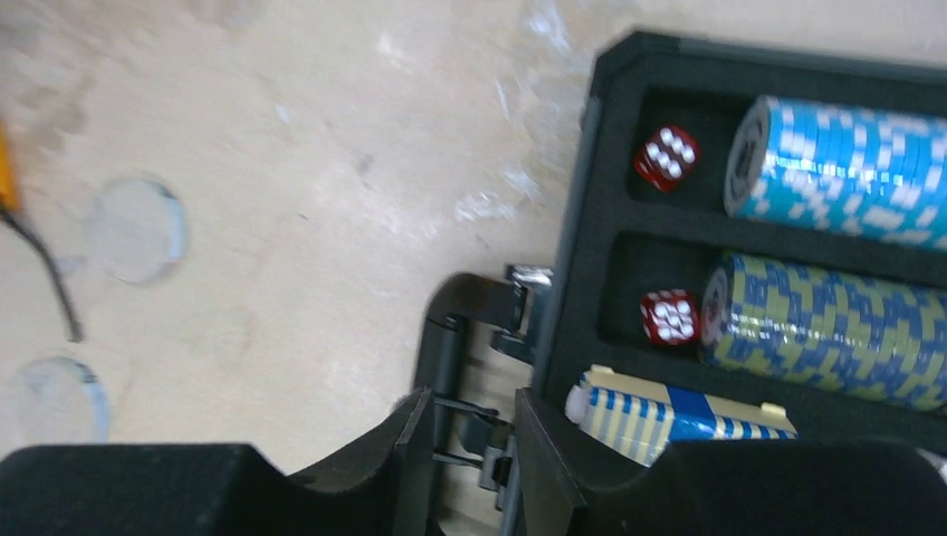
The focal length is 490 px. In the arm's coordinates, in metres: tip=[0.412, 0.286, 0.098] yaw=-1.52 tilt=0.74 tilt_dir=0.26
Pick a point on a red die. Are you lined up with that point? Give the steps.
Red die: pixel (669, 306)
Spot straight below the gripper: (509, 347)
Gap right in the picture ≈ 0.064 m
Gap up in the picture ≈ 0.024 m
Picture right, in the arm's axes = (cos(yaw), sin(yaw)) = (cos(-1.52), sin(-1.52)) = (0.051, -0.999)
Picture up, in the arm's axes = (-sin(yaw), cos(yaw)) = (0.999, 0.051)
Move = gap right × picture right + gap up × picture up = 0.064 × (0.051, -0.999) + 0.024 × (0.999, 0.051) = (0.027, -0.063) m
Goal = tip + move = (0.412, 0.286) + (0.027, -0.063) = (0.439, 0.223) m
Distance to move = √(0.027² + (-0.063)²) = 0.069 m
Lined up (within 0.02 m)? 0.069 ≥ 0.02, so no
